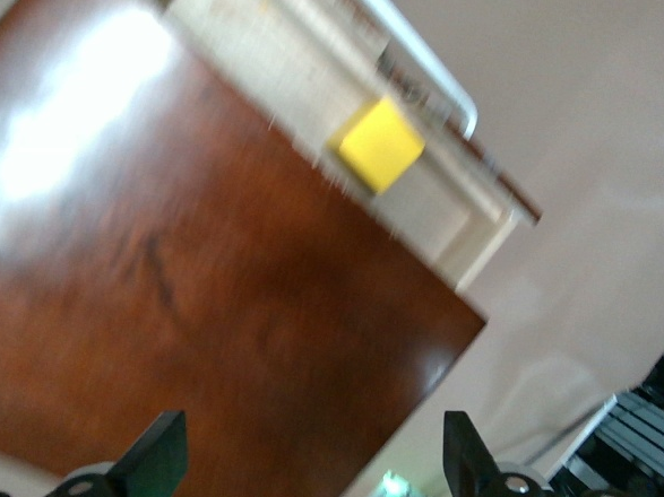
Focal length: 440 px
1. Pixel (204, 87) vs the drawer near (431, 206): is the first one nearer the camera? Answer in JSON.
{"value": true}
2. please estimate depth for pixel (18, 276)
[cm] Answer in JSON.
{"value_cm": 23.9}
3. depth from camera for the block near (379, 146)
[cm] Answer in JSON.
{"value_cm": 32.9}
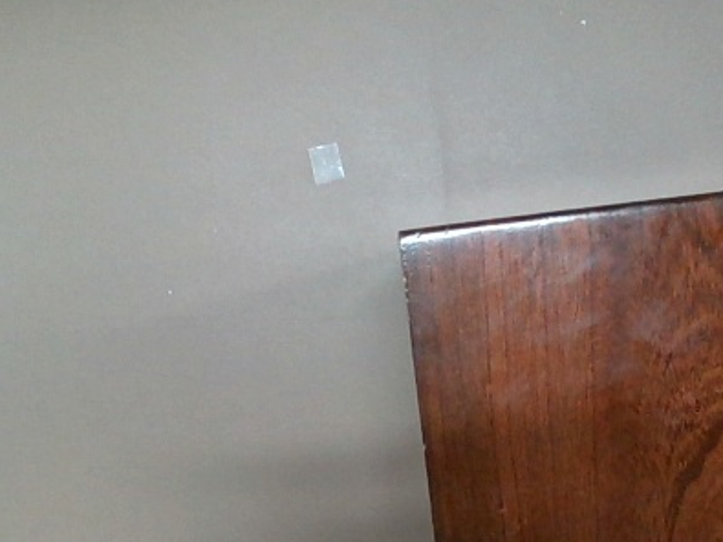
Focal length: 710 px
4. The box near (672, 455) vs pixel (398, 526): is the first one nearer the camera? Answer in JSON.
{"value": true}
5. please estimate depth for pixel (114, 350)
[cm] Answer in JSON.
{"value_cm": 59.3}
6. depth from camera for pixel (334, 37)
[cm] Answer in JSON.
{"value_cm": 57.7}
